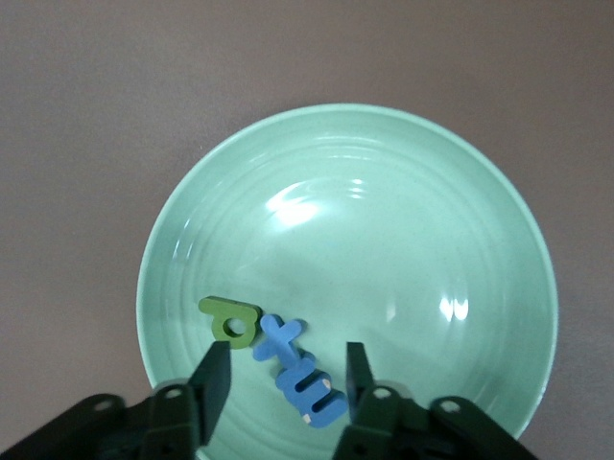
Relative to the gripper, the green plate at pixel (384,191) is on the right.
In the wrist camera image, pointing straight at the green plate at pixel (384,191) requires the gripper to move up.
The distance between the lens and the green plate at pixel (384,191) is 19.4 cm.
